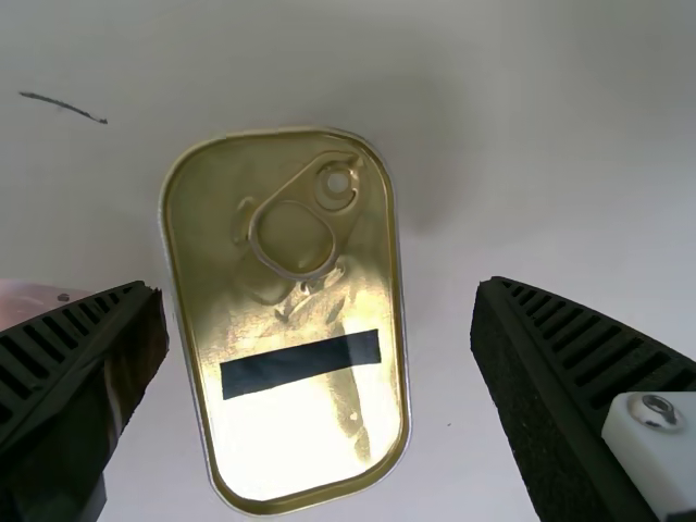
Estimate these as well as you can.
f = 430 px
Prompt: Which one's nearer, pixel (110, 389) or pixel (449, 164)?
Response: pixel (110, 389)

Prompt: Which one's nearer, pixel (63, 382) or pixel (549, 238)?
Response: pixel (63, 382)

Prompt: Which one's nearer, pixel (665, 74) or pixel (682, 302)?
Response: pixel (665, 74)

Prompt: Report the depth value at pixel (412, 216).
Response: 0.158 meters

